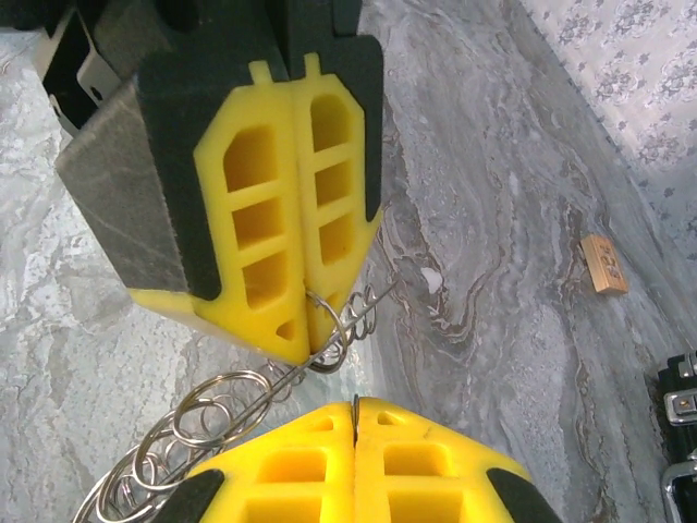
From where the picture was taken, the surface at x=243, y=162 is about 7.6 cm away.
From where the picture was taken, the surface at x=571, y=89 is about 61.9 cm away.
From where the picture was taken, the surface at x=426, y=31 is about 50.8 cm away.
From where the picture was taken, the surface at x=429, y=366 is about 28.6 cm away.
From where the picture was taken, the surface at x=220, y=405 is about 21.0 cm away.
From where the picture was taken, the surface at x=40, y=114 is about 24.9 cm away.
